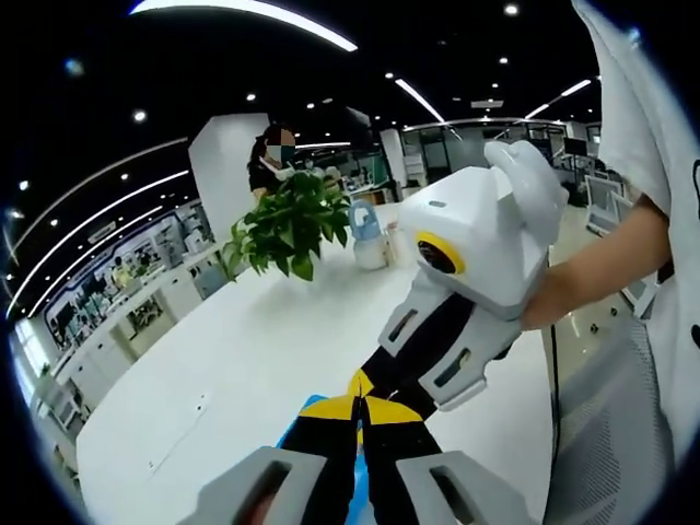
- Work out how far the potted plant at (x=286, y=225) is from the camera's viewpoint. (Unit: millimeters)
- Estimated at 485 mm.
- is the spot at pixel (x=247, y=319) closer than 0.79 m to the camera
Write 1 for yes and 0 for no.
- 1
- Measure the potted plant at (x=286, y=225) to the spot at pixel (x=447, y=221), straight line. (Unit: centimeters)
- It's about 45.0 cm.
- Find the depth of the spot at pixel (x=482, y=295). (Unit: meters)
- Looks like 0.106 m.
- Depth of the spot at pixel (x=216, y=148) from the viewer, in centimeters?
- It's 207.7 cm away.
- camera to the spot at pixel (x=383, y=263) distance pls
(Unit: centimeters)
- Looks like 67.7 cm.
